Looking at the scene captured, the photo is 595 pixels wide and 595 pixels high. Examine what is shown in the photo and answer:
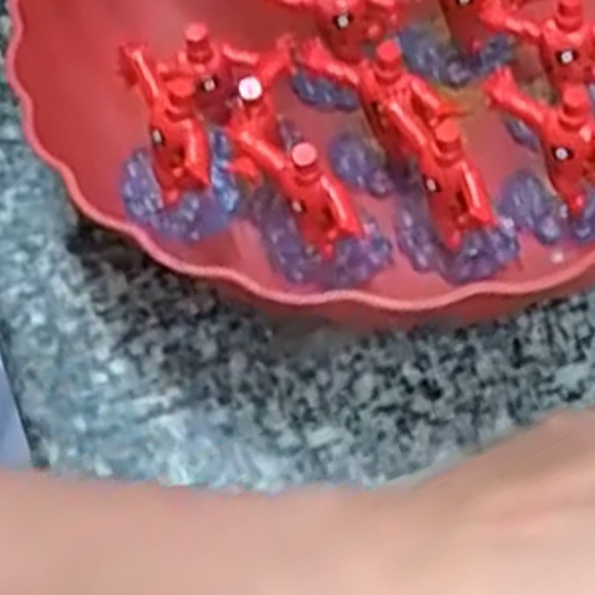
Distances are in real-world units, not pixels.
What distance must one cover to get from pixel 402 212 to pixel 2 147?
0.141 meters

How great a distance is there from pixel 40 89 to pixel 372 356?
142 millimetres

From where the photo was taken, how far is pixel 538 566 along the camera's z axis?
0.222m

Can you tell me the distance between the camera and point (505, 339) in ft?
1.178

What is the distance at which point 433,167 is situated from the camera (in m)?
0.335

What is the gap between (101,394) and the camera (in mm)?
358

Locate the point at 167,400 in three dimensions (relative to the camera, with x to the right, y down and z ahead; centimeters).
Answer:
(-3.8, 3.0, 35.6)

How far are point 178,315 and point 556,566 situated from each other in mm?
177

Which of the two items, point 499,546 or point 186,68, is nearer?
point 499,546

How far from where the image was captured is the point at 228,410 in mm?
353

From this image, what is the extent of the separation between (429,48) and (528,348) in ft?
0.373

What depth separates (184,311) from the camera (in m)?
0.373

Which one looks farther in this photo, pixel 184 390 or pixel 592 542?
pixel 184 390

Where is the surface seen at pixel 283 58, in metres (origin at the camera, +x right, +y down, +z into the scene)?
(-0.004, -0.071, 0.362)

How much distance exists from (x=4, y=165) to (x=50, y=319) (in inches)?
2.65

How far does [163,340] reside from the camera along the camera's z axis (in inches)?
14.46

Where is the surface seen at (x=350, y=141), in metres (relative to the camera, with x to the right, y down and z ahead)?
(0.017, -0.050, 0.391)

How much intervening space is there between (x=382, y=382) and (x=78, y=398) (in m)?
0.089

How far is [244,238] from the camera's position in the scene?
0.381 metres

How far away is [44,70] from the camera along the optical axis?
0.402 metres
